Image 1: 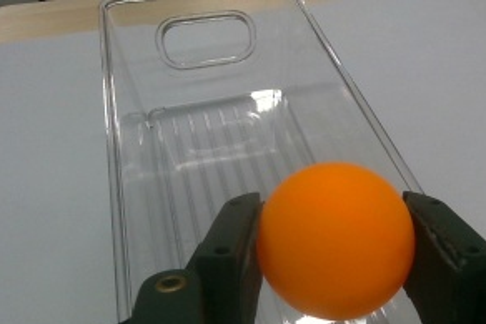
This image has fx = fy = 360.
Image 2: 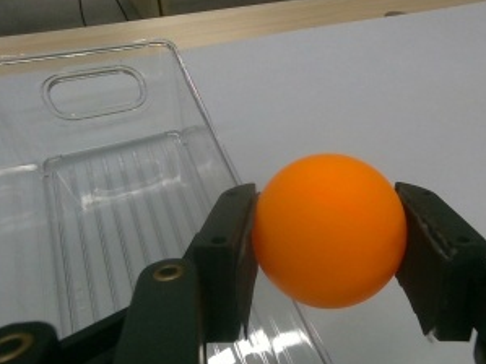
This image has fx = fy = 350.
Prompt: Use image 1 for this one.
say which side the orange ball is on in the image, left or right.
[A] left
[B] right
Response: [B]

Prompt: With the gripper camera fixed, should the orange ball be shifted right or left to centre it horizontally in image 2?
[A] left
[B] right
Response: [A]

